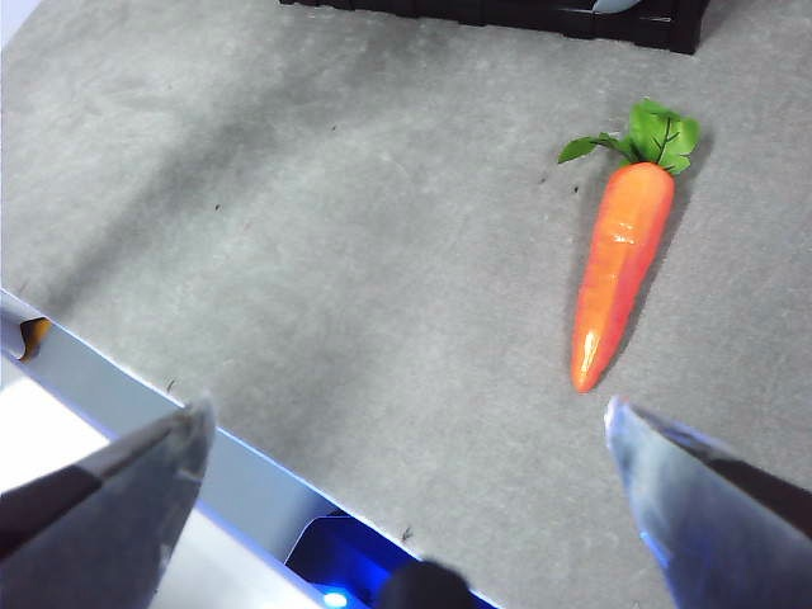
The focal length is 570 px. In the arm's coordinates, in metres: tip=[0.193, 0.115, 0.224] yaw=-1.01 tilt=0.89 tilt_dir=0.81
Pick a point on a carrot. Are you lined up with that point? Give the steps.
Carrot: at (638, 196)
Going straight down, the gripper lands at: (524, 524)
Error right in the picture ≈ 0.085 m
Error up in the picture ≈ 0.173 m
Picture right, in the arm's axes = (cos(yaw), sin(yaw)) = (cos(-1.01), sin(-1.01)) = (0.532, -0.847)
Picture up, in the arm's axes = (-sin(yaw), cos(yaw)) = (0.847, 0.532)
Move = error right × picture right + error up × picture up = 0.085 × (0.532, -0.847) + 0.173 × (0.847, 0.532) = (0.192, 0.020) m
New position = tip + move = (0.193, 0.115) + (0.192, 0.020) = (0.385, 0.135) m
Length of the move = √(0.192² + 0.020²) = 0.193 m
Lined up (within 0.02 m)? 0.193 ≥ 0.02, so no
